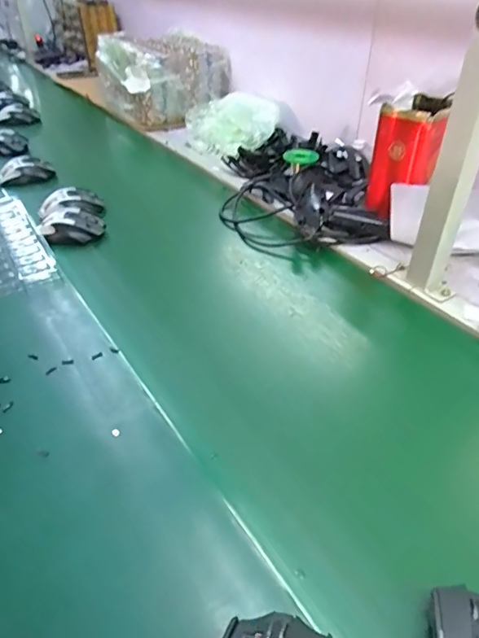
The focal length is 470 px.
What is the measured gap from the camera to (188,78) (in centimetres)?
125.0

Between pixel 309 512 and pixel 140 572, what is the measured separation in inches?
19.91

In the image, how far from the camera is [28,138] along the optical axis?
1.194 m

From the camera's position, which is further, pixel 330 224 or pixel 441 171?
pixel 330 224

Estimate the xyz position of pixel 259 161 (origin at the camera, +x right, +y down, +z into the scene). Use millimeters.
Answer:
(43, -336, 1004)

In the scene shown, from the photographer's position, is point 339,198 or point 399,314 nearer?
point 399,314

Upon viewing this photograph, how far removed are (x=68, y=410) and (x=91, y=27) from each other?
171.1 cm

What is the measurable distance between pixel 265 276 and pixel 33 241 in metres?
0.379

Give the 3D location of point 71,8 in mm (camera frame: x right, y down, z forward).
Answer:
(-589, -1088, 1651)

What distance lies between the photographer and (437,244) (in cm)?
64.2

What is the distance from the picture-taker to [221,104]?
1158mm

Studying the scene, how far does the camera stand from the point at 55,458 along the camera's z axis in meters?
0.458

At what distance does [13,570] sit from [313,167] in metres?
0.815

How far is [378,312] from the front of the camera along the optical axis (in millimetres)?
790

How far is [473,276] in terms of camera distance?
719 mm

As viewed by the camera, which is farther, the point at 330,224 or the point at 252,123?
the point at 252,123

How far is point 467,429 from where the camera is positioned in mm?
811

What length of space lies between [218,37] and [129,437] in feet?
5.005

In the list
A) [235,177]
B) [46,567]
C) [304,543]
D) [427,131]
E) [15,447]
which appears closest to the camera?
[46,567]

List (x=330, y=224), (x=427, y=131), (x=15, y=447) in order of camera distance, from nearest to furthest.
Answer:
(x=15, y=447) → (x=427, y=131) → (x=330, y=224)

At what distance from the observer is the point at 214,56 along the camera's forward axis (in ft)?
4.175

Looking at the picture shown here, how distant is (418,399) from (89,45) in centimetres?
175.4

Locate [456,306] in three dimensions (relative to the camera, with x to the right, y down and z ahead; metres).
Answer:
(0.303, -0.018, 0.658)
